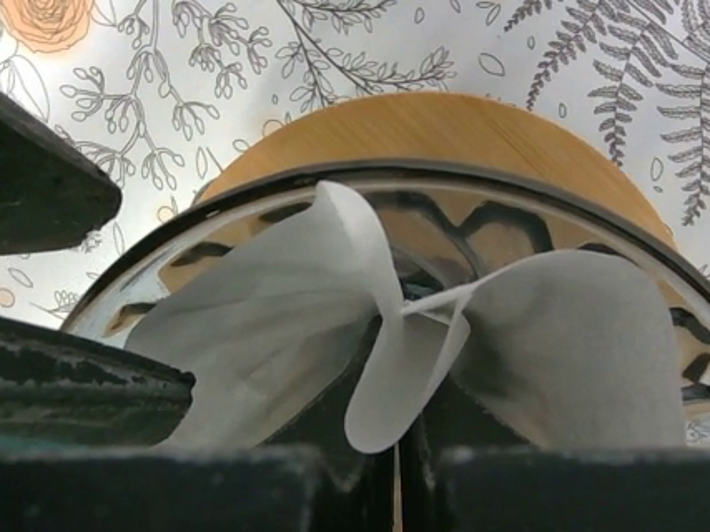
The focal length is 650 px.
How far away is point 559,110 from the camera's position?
0.734 ft

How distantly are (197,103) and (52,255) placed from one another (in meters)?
0.088

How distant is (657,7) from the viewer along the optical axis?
21.0 centimetres

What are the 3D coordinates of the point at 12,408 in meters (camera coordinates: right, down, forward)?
(-0.028, 0.012, 0.056)

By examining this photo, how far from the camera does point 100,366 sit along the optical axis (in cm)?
7.0

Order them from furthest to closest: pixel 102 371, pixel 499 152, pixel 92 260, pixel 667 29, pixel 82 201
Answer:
pixel 92 260
pixel 667 29
pixel 499 152
pixel 82 201
pixel 102 371

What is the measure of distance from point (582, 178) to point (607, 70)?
0.109m

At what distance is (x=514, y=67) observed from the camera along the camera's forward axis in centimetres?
22.2

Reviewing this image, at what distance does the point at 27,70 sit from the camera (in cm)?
25.0

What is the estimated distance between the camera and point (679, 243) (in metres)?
0.229

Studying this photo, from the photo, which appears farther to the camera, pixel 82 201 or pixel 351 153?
pixel 351 153

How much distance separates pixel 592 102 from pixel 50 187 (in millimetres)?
186

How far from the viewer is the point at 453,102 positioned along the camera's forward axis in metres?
0.131

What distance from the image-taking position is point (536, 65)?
22.1cm

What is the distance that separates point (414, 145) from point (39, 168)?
0.070 m

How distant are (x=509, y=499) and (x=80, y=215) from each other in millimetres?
85

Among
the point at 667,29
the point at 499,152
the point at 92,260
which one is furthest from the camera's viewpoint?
the point at 92,260

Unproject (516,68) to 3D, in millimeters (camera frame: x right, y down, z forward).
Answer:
(56, -69, 222)

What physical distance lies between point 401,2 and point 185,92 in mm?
85

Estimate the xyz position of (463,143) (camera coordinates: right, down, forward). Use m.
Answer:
(0.022, -0.025, 0.131)

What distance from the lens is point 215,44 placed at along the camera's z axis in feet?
0.777

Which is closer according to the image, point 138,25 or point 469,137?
point 469,137

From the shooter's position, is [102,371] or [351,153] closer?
[102,371]
